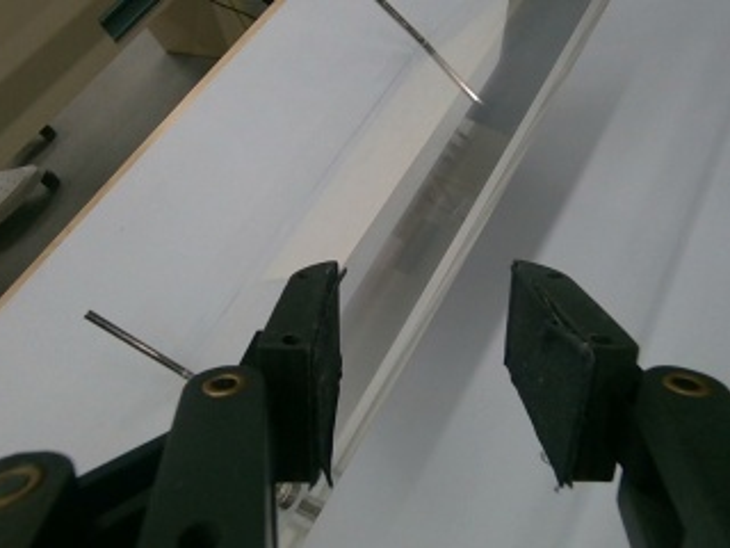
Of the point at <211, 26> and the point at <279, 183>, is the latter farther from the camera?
Nope.

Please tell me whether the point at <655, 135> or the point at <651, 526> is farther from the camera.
The point at <655, 135>.

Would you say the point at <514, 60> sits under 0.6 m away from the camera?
Yep.

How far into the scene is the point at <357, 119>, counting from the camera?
Approximately 0.39 m.

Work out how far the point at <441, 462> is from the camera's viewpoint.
Approximately 0.23 m.

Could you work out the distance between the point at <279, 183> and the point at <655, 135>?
Approximately 0.25 m.

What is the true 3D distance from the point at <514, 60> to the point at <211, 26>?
Approximately 1.60 m.

